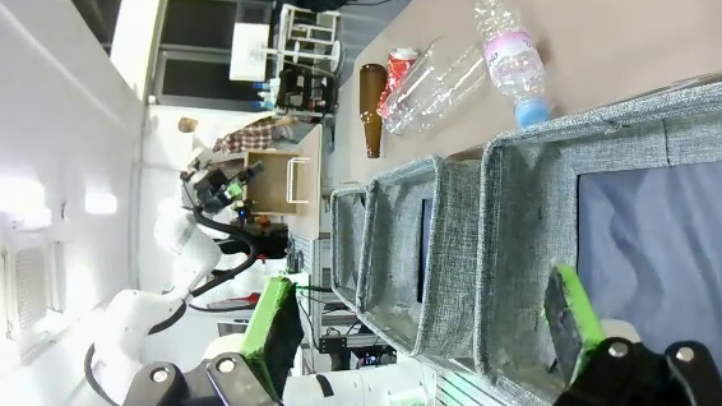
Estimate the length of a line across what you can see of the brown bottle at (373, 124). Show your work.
Actual size ≈ 19.3 cm
Edges: (373, 64), (373, 157)
Size in pixels = 157 - 64 = 93 px
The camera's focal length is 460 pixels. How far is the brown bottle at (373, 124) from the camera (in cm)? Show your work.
Distance = focal length · actual size / size in pixels = 460 · 19.3 / 93 = 95.5 cm
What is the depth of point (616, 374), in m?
0.10
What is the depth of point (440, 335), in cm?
45.0
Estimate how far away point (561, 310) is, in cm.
13.2
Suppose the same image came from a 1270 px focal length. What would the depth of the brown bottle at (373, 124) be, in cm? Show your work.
Distance = focal length · actual size / size in pixels = 1270 · 19.3 / 93 = 263.6 cm
